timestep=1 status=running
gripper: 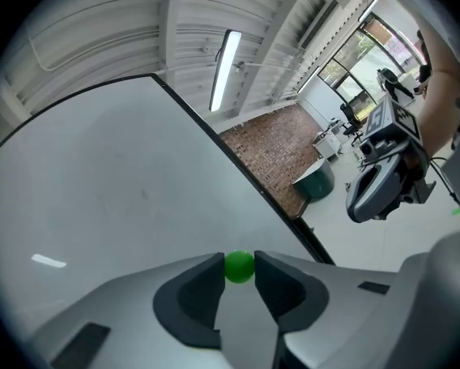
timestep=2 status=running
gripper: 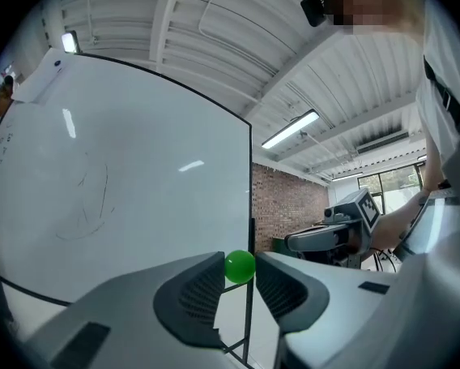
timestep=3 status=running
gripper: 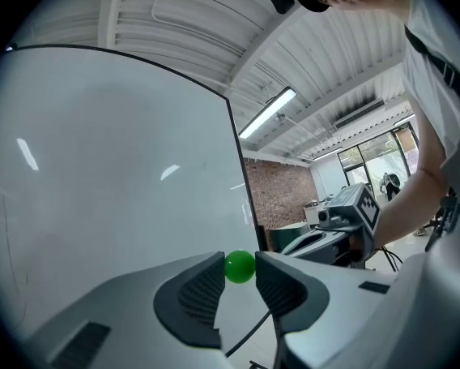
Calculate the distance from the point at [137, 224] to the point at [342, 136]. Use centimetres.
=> 614cm
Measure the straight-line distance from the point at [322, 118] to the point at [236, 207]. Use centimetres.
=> 424cm
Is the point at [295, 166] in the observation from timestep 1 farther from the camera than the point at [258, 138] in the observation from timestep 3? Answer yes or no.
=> No
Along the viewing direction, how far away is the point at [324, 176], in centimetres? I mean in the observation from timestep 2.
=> 465cm
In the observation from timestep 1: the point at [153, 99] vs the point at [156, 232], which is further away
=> The point at [153, 99]
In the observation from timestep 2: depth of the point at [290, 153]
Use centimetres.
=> 369cm
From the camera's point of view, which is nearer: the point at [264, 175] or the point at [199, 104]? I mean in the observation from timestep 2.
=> The point at [199, 104]
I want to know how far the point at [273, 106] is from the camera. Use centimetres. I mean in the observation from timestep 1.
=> 380cm
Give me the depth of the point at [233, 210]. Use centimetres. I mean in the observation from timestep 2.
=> 64cm
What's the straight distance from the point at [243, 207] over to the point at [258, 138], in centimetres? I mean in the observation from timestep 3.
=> 378cm
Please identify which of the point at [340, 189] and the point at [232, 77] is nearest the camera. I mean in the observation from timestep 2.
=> The point at [232, 77]
